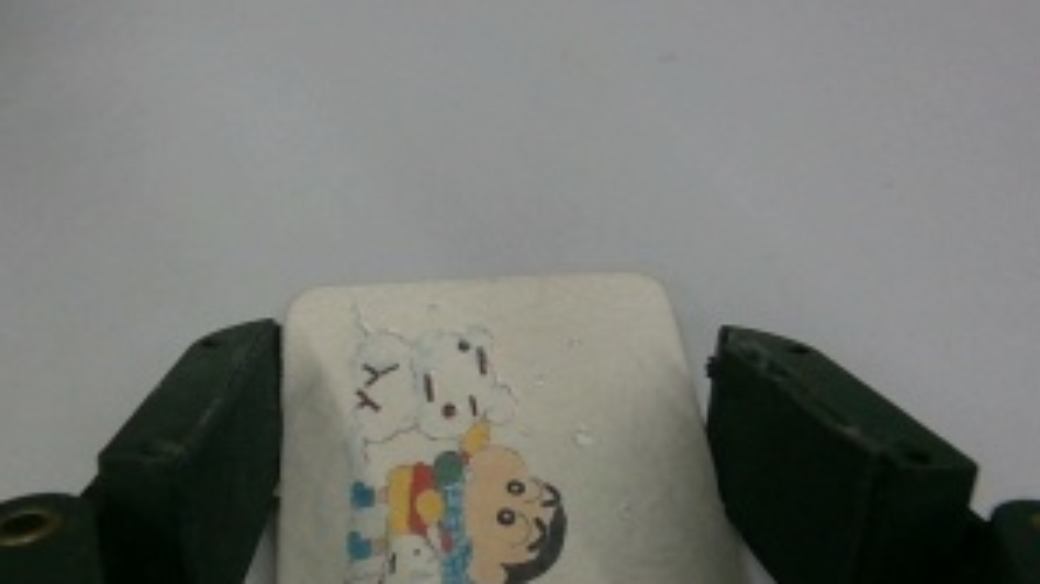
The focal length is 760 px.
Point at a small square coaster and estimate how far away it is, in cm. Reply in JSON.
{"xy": [509, 554], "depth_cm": 9.4}
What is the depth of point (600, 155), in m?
0.134
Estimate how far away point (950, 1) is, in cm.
15.4
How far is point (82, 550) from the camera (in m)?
0.059
